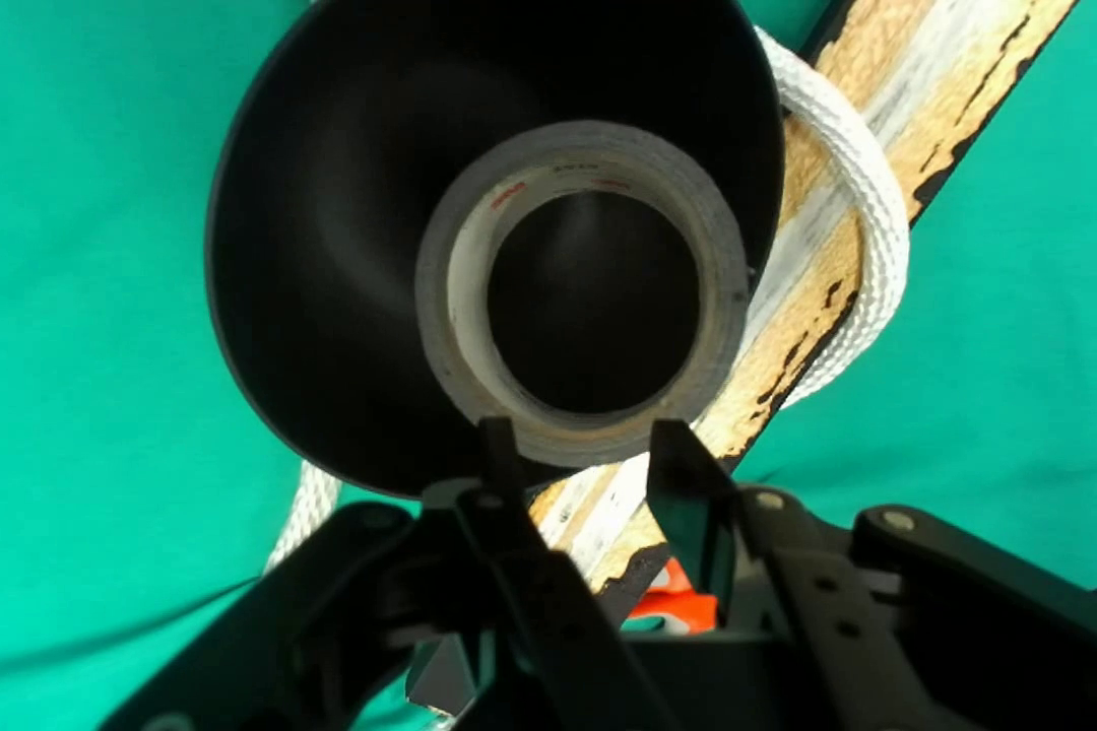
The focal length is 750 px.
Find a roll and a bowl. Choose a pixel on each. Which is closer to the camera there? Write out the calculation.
Roll: pixel (453, 295), depth: about 20.9 cm
Bowl: pixel (314, 253), depth: about 24.3 cm
Depths: 20.9 < 24.3
Closer to the camera: roll
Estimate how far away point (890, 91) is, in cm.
25.1
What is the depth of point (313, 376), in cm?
23.5
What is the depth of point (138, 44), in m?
0.24
